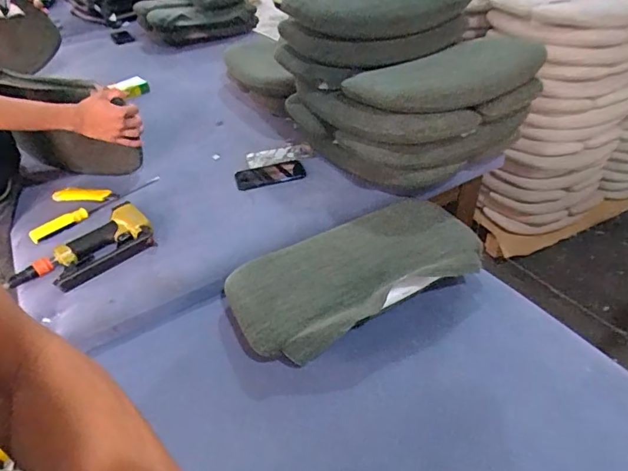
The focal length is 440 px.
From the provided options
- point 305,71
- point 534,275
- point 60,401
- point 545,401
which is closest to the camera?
point 60,401

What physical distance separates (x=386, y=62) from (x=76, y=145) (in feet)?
2.567

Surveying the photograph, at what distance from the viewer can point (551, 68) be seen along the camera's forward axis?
132.1 centimetres

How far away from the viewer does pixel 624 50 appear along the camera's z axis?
1.319 meters

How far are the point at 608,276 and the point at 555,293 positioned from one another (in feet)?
0.783

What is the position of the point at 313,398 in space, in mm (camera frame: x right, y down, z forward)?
(0, 234, 631)

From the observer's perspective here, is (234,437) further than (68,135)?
No

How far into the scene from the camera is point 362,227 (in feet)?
2.804

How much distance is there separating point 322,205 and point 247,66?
717mm

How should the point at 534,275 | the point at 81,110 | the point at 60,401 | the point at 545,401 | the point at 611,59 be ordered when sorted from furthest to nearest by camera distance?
the point at 534,275 > the point at 611,59 > the point at 81,110 > the point at 545,401 > the point at 60,401

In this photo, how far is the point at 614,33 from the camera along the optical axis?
1.271 metres

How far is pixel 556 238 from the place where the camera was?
1815 mm

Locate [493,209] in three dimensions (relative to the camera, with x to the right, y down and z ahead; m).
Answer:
(0.742, -0.106, 1.810)

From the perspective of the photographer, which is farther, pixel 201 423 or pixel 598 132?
pixel 598 132

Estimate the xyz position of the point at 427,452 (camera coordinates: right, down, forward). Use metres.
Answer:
(0.146, 0.278, 0.563)

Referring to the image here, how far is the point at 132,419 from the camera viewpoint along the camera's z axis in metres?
0.345

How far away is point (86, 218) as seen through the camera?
0.954 m

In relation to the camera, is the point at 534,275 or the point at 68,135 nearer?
the point at 68,135

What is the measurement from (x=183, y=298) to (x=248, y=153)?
1.568 feet

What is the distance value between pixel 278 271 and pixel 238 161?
1.537ft

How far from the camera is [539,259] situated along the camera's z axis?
1797 millimetres

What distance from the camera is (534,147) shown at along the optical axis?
1539mm

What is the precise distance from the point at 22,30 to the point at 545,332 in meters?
1.777
